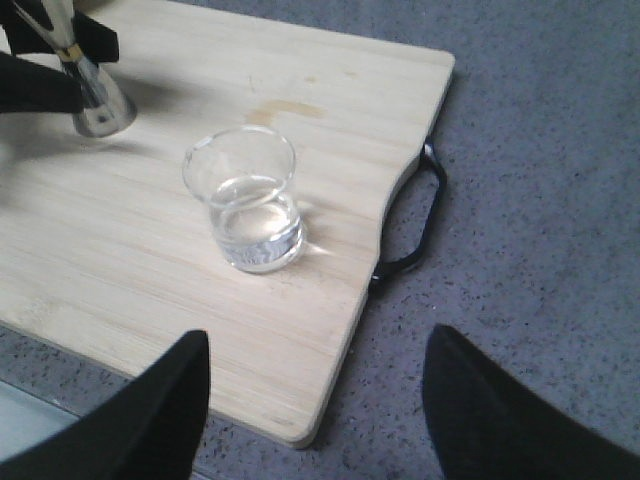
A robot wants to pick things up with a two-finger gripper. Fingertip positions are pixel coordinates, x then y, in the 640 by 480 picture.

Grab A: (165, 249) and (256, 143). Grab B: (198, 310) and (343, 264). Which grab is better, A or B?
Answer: A

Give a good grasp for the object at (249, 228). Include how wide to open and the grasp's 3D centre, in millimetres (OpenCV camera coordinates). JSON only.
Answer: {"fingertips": [[177, 224], [320, 182]], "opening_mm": 72, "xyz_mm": [-36, -13, 238]}

